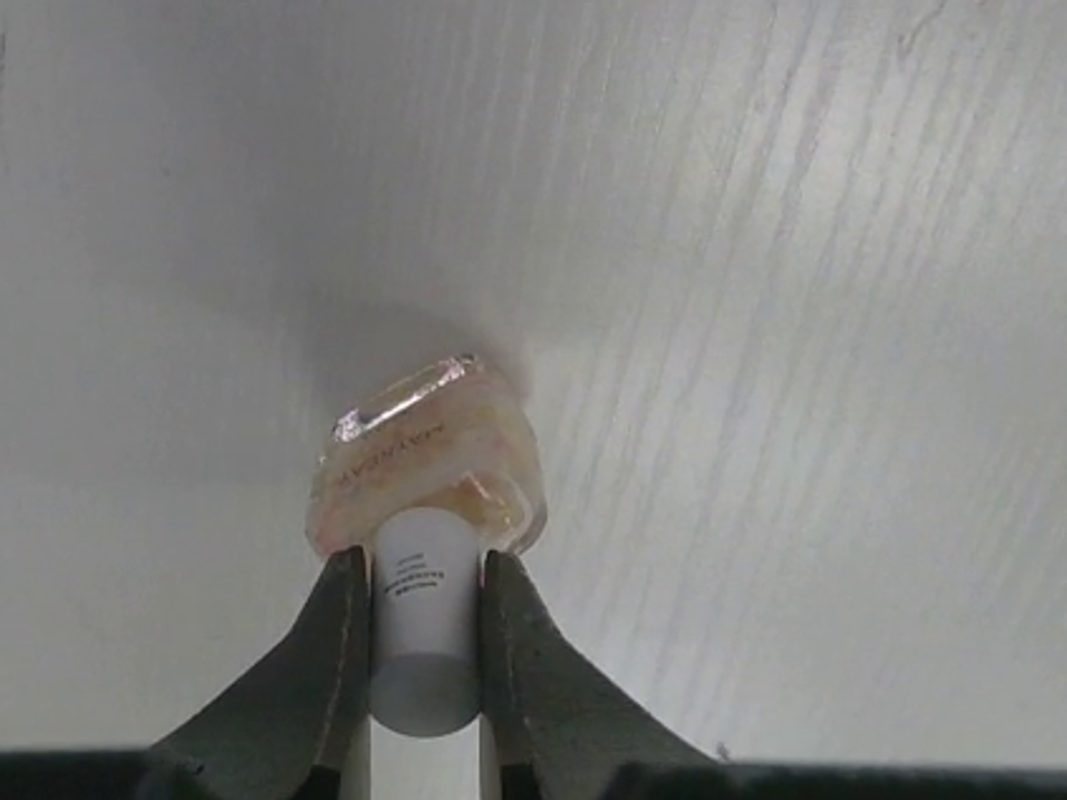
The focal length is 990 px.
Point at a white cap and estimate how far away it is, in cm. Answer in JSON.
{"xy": [425, 548], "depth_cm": 14.1}
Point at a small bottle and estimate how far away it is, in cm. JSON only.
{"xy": [430, 485], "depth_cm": 15.2}
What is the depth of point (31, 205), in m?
0.168
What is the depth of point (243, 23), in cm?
15.1
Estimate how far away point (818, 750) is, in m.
0.215
